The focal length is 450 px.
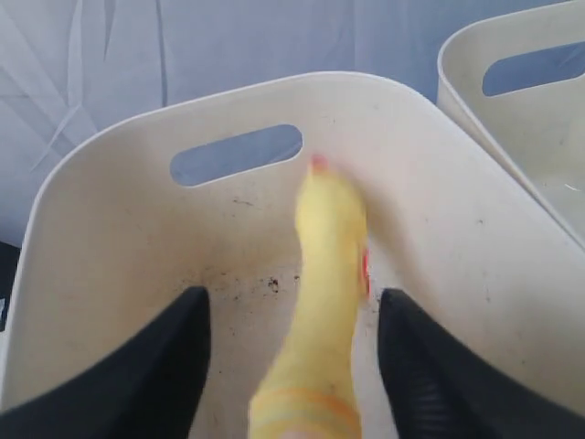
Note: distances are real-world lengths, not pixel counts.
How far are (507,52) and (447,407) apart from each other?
261 mm

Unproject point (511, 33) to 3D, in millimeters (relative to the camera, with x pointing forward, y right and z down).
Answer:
(271, 131, -99)

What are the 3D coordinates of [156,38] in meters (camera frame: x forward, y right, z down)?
(0.348, -0.103, -0.123)

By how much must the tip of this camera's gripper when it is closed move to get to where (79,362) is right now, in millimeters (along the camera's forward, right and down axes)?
(50, -81, 29)

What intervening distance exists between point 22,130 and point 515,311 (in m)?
0.387

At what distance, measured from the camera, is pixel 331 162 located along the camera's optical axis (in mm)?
264

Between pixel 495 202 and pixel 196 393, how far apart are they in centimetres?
13.3

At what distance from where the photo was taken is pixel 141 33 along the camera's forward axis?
0.343 meters

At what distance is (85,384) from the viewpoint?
0.237 feet

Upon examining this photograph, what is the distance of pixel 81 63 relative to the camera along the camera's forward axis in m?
0.349

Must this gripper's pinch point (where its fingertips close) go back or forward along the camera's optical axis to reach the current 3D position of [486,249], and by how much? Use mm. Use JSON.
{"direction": "forward", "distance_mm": 68}

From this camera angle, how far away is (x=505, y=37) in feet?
0.890

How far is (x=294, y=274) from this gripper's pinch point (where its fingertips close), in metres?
0.198

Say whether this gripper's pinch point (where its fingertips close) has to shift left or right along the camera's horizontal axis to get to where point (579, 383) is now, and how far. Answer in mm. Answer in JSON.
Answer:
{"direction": "right", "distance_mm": 94}

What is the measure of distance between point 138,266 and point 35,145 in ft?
0.738

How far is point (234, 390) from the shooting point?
0.870ft

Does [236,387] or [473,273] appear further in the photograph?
[236,387]

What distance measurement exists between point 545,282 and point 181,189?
0.181 meters

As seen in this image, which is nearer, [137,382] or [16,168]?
[137,382]

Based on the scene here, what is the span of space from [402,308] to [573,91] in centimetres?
28.1

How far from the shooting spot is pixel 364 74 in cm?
23.1

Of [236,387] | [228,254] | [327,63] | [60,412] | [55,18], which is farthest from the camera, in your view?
[327,63]

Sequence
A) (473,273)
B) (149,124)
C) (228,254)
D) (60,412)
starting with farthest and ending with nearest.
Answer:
(228,254), (149,124), (473,273), (60,412)

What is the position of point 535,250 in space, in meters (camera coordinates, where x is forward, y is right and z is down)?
(0.161, 0.087, 0.018)

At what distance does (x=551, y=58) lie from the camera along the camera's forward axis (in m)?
0.374

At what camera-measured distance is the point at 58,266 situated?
0.177m
